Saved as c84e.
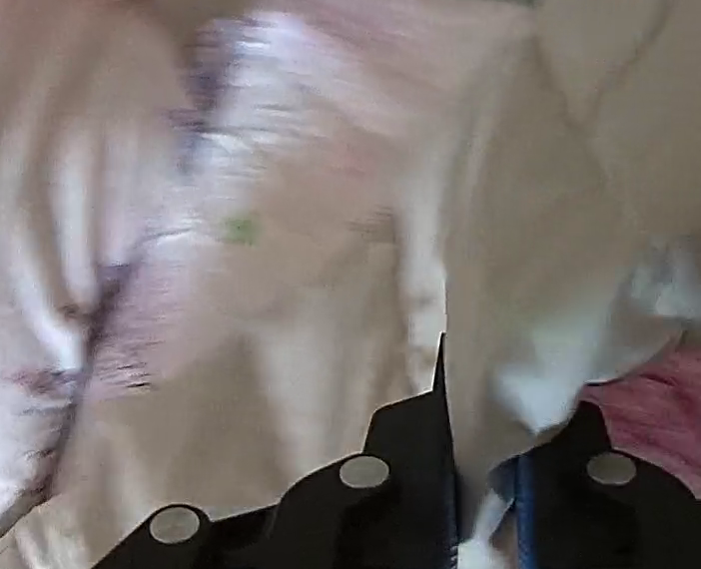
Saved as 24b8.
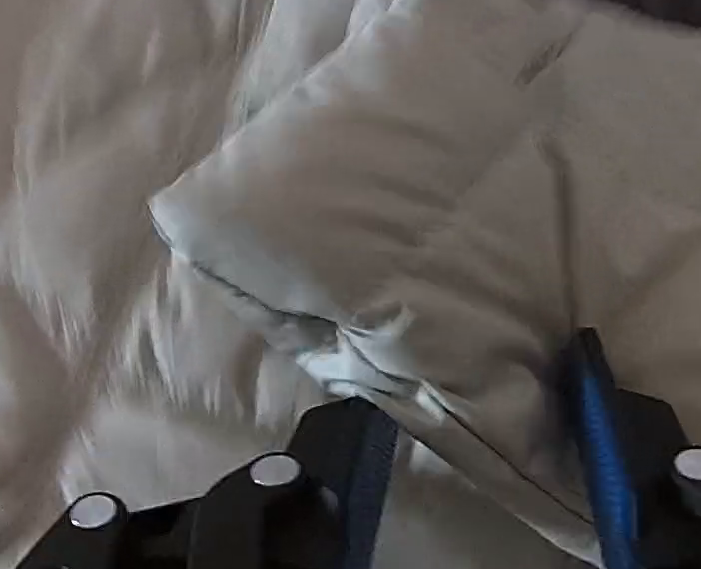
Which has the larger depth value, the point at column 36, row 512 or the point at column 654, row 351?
the point at column 36, row 512
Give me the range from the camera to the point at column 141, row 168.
19.1 centimetres
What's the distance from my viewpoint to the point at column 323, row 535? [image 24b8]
7.5 centimetres
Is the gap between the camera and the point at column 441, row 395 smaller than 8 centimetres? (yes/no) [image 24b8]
no
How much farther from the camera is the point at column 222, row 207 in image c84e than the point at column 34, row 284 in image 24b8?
17.4 centimetres
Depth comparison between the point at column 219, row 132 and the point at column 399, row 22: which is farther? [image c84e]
the point at column 219, row 132
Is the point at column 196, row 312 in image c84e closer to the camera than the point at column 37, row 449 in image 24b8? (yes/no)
no
